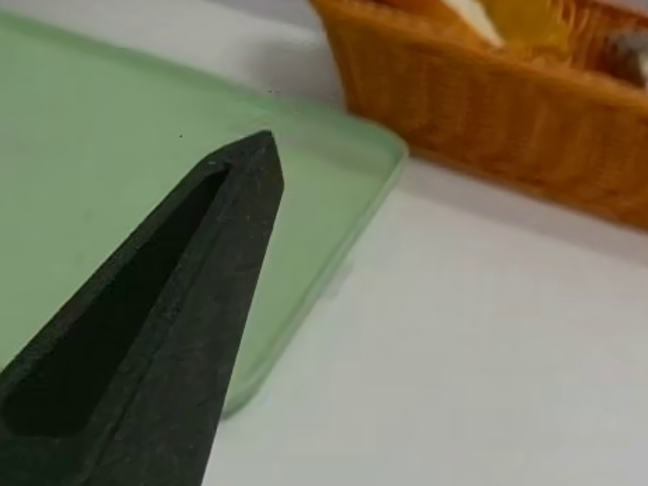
Along the viewing direction, how far away is the rectangular orange woven wicker basket at (554, 111)?
about 46.5 centimeters

Along the viewing direction, how far away is the spot at pixel (164, 81)?
about 55.1 centimeters

Along the viewing direction, how far away is the white table at (624, 474)?
about 32.9 centimeters

Along the viewing direction, how far away is the spot at pixel (375, 42)?
about 47.9 centimeters

